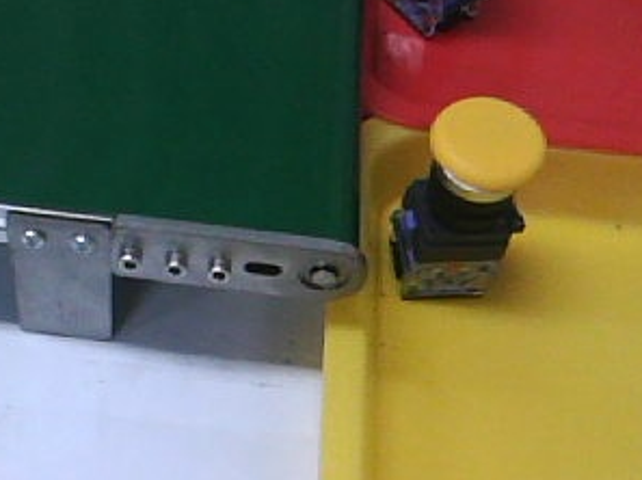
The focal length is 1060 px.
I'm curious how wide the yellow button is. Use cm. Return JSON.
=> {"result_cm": 3.7}
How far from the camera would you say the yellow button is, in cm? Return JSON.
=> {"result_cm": 34.7}
